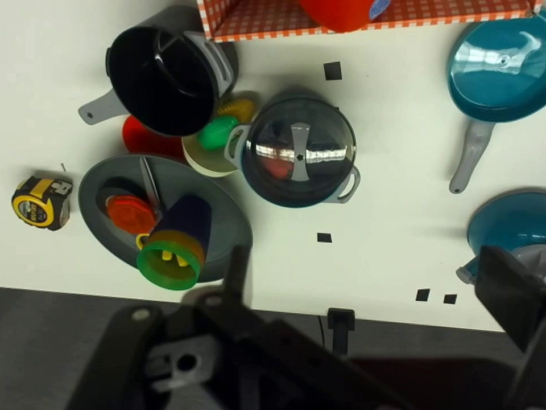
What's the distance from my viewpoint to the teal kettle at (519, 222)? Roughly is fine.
0.50 m
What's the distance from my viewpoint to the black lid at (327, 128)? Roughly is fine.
0.42 m
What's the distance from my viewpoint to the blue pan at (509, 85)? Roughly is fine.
0.43 m
